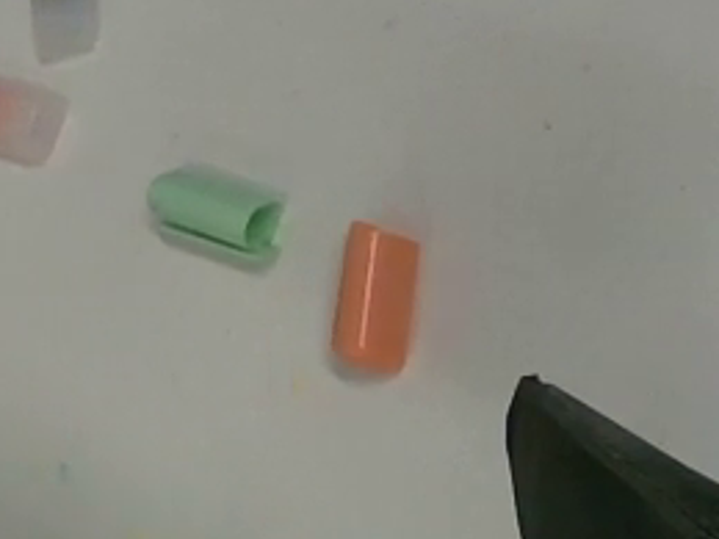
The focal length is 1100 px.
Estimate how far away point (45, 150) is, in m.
0.39
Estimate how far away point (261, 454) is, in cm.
33.8
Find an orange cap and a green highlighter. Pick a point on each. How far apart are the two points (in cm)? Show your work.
Orange cap: pixel (380, 263), depth ≈ 32.0 cm
Green highlighter: pixel (208, 208), depth ≈ 34.6 cm
Offset in the image plane ≈ 5.4 cm
Depth offset = 34.6 − 32.0 = 2.6 cm
Distance = √(offset in the image plane² + depth offset²) = √(5.4² + 2.6²) = 6.0 cm
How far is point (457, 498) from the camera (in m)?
0.31
